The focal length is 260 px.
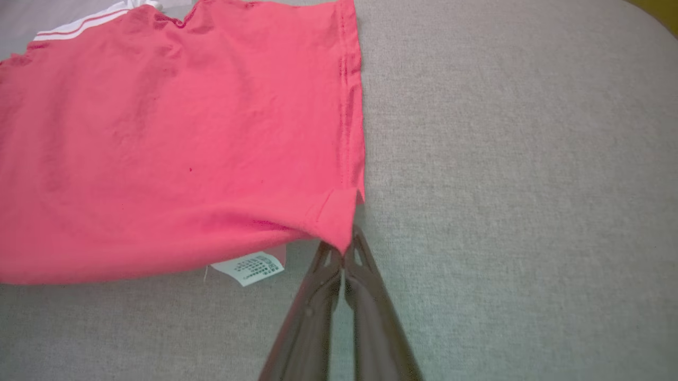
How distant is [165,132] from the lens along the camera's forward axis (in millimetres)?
204

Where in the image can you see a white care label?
(255, 268)

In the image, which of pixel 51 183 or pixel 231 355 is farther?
pixel 51 183

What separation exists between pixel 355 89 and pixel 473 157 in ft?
0.343

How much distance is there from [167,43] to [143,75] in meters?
0.045

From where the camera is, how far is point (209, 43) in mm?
234

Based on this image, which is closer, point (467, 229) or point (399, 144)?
point (467, 229)

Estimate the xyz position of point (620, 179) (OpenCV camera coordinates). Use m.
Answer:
(0.199, -0.023, 0.175)

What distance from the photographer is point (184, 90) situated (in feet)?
0.720

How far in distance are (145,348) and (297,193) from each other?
0.138 metres

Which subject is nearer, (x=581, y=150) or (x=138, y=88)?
(x=581, y=150)

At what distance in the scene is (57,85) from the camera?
231 mm

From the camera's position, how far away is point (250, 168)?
0.617 feet

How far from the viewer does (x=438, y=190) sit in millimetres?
178

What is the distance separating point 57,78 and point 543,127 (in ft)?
1.423

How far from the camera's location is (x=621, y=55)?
0.733 ft

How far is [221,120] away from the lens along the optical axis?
0.204 m

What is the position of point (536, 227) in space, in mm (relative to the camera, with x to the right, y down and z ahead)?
(128, 10, 166)
